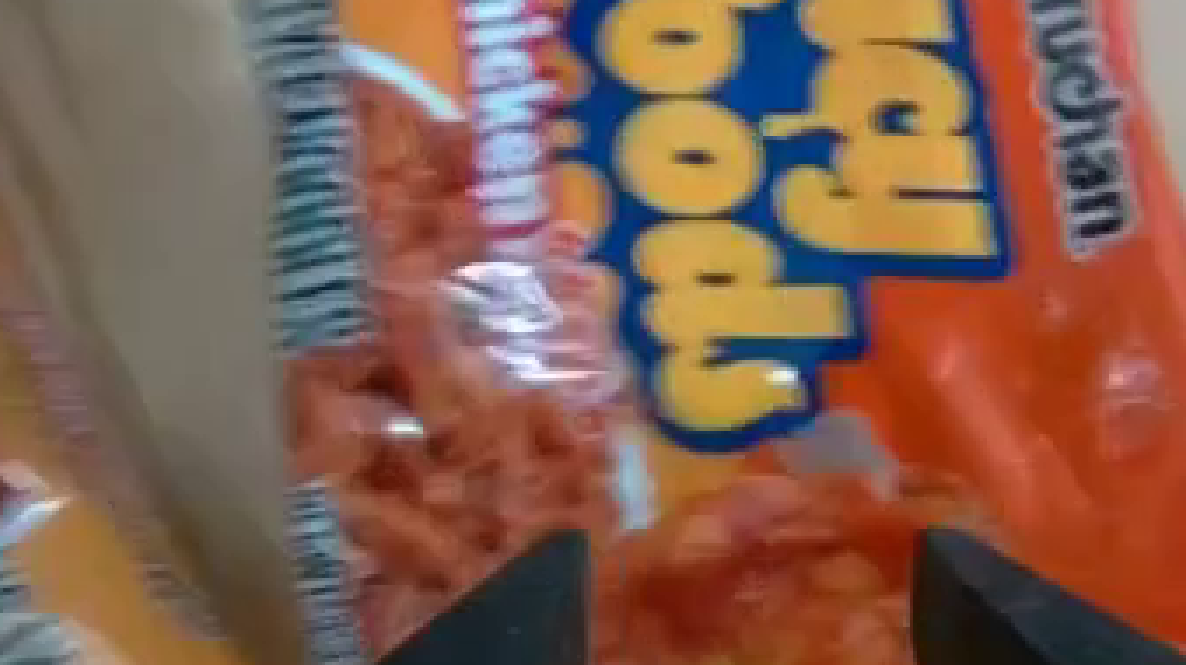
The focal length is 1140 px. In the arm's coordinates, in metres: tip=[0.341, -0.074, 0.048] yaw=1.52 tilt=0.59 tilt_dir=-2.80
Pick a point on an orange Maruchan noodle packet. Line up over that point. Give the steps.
Orange Maruchan noodle packet: at (855, 190)
Where the gripper would land: (797, 597)
Error right in the image: about 0.007 m
Error up in the image: about 0.043 m
Image right, in the arm's axes = (cos(yaw), sin(yaw)) = (cos(1.52), sin(1.52)) = (0.051, 0.999)
Image up, in the arm's axes = (-sin(yaw), cos(yaw)) = (-0.999, 0.051)
Move = error right * image right + error up * image up = 0.007 * (0.051, 0.999) + 0.043 * (-0.999, 0.051) = (-0.043, 0.009) m
New position = tip + move = (0.341, -0.074) + (-0.043, 0.009) = (0.298, -0.065) m
Length of the move = sqrt((-0.043)^2 + 0.009^2) = 0.044 m
Lined up before the move (within 0.02 m)? 0.044 >= 0.02, so no
